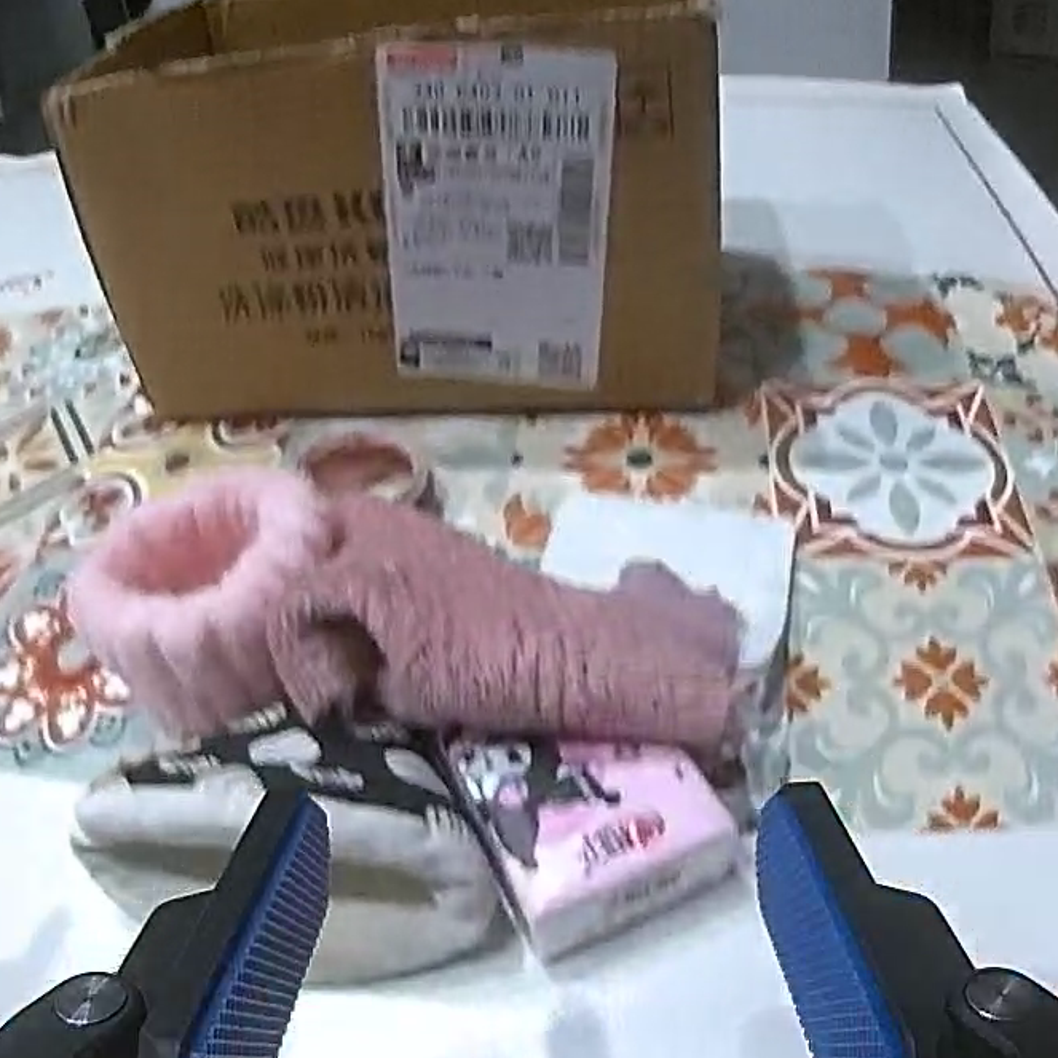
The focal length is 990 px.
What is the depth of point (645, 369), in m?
0.345
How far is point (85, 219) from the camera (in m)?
0.320
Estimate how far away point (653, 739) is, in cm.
22.3
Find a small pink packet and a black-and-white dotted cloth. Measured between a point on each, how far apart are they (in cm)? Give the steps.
Small pink packet: at (600, 833), depth ≈ 21.1 cm
Black-and-white dotted cloth: at (414, 899), depth ≈ 21.3 cm
Offset across the image ≈ 4.5 cm
Depth offset = 21.3 - 21.1 = 0.2 cm
Straight-line distance = sqrt(offset across the image^2 + depth offset^2) = sqrt(4.5^2 + 0.2^2) = 4.5 cm
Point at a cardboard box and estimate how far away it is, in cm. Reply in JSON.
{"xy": [264, 272], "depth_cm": 33.0}
